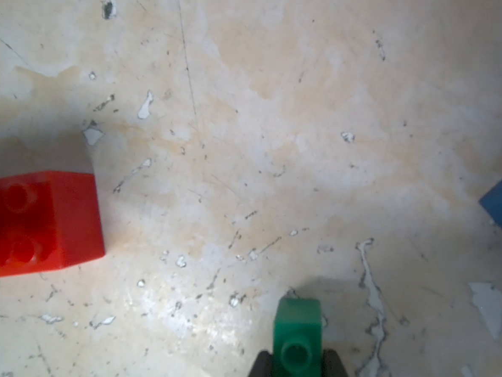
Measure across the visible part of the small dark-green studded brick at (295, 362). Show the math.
Physical span ≈ 1.4 cm
Endpoints: (273, 362), (321, 363)
Span in pixels = √((321 - 273)² + (363 - 362)²) = 48 px
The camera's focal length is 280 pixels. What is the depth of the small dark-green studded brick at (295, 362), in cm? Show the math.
Distance from the camera = focal length × physical span / span in pixels = 280 × 1.4 / 48 = 8.2 cm
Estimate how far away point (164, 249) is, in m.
0.111
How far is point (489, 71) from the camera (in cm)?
9.9
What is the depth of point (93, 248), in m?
0.108
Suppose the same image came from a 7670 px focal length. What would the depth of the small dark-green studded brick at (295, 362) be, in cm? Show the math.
Distance from the camera = focal length × physical span / span in pixels = 7670 × 1.4 / 48 = 223.7 cm
